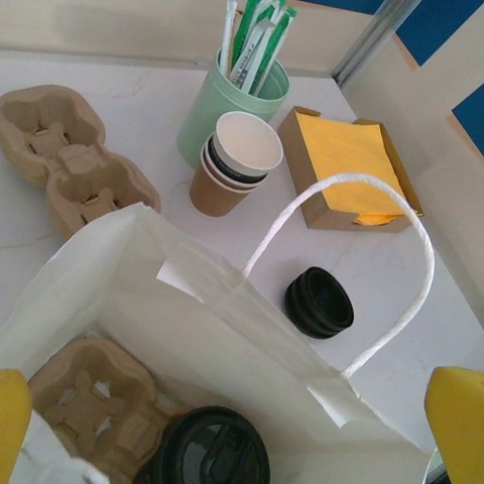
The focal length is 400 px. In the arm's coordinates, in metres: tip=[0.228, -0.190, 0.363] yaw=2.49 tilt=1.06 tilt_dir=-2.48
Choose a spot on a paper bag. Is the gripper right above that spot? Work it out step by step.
Paper bag: pixel (131, 279)
Spot straight below the gripper: (77, 460)
Offset right in the image ≈ 0.001 m
Offset up in the image ≈ 0.105 m
Image right, in the arm's axes = (cos(yaw), sin(yaw)) = (cos(2.49), sin(2.49)) = (-0.795, 0.606)
Image up, in the arm's axes = (-sin(yaw), cos(yaw)) = (-0.606, -0.795)
Move = offset right × image right + offset up × image up = 0.001 × (-0.795, 0.606) + 0.105 × (-0.606, -0.795) = (-0.064, -0.083) m
Goal = tip + move = (0.228, -0.190) + (-0.064, -0.083) = (0.164, -0.273) m
Distance to move = √((-0.064)² + (-0.083)²) = 0.105 m
Lined up (within 0.02 m)? 0.105 ≥ 0.02, so no
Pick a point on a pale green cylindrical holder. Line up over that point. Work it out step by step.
Pale green cylindrical holder: pixel (218, 98)
Spot straight below the gripper: (77, 460)
Offset right in the image ≈ 0.085 m
Offset up in the image ≈ 0.388 m
Image right, in the arm's axes = (cos(yaw), sin(yaw)) = (cos(2.49), sin(2.49)) = (-0.795, 0.606)
Image up, in the arm's axes = (-sin(yaw), cos(yaw)) = (-0.606, -0.795)
Move = offset right × image right + offset up × image up = 0.085 × (-0.795, 0.606) + 0.388 × (-0.606, -0.795) = (-0.303, -0.257) m
Goal = tip + move = (0.228, -0.190) + (-0.303, -0.257) = (-0.075, -0.447) m
Distance to move = √((-0.303)² + (-0.257)²) = 0.397 m
Lined up already (within 0.02 m)? 0.397 ≥ 0.02, so no
